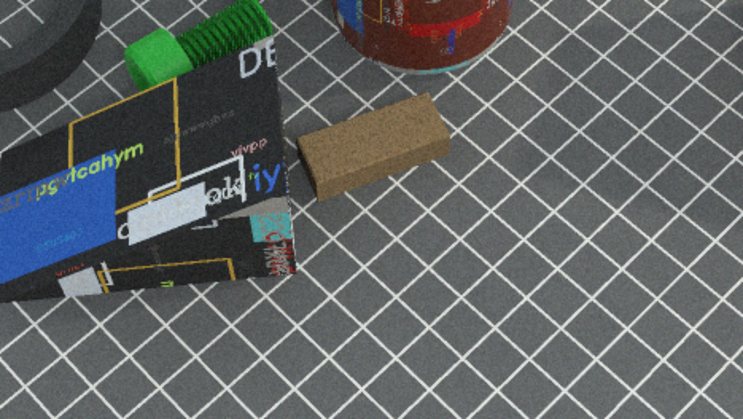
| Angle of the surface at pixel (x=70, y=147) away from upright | 61 deg |
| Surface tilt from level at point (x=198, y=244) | 90 deg |
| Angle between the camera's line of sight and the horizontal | 62 deg |
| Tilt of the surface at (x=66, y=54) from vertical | 0 deg |
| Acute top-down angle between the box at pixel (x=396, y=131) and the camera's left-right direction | 22 deg |
